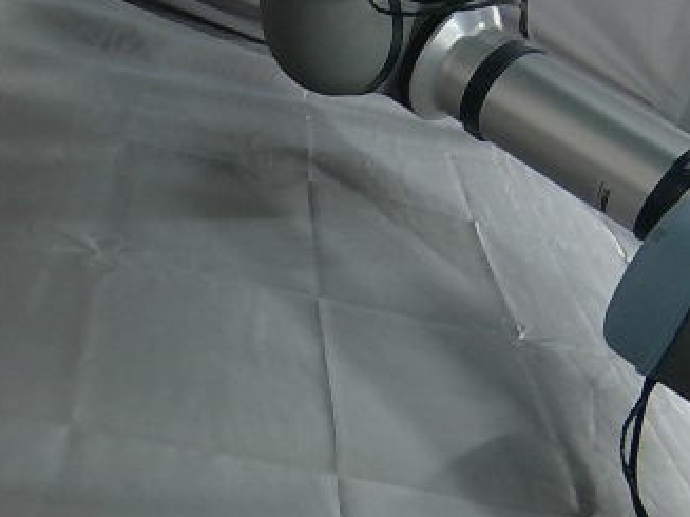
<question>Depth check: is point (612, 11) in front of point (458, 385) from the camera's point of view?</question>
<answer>no</answer>
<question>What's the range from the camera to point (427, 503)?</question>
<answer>about 25.4 in</answer>
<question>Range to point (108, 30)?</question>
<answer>about 44.7 in</answer>
